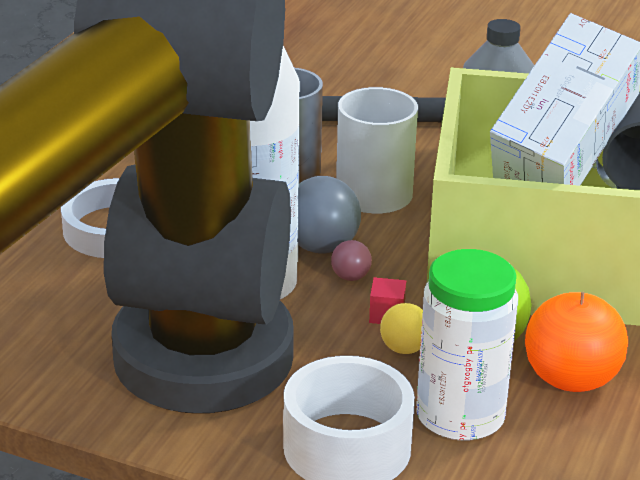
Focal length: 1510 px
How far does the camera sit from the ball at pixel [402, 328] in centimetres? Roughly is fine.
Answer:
117 cm
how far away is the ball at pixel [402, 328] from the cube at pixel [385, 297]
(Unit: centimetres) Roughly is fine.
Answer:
5 cm
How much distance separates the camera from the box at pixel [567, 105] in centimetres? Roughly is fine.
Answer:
119 cm
